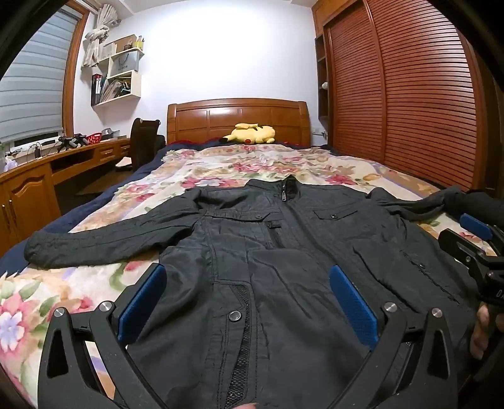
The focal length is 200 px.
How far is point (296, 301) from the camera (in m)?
0.197
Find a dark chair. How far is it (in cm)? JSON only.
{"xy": [143, 141], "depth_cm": 118.8}
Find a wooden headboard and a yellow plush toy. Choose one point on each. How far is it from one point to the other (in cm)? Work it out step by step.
Wooden headboard: pixel (237, 120), depth ≈ 176.0 cm
Yellow plush toy: pixel (250, 133), depth ≈ 163.9 cm
Gap across the image ≈ 22.6 cm
Depth gap = 176.0 - 163.9 = 12.1 cm
Straight-line distance = sqrt(gap across the image^2 + depth gap^2) = sqrt(22.6^2 + 12.1^2) = 25.6 cm
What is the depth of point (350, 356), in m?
0.123
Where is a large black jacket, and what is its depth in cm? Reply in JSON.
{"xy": [283, 251], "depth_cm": 29.0}
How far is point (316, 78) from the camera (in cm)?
169.8
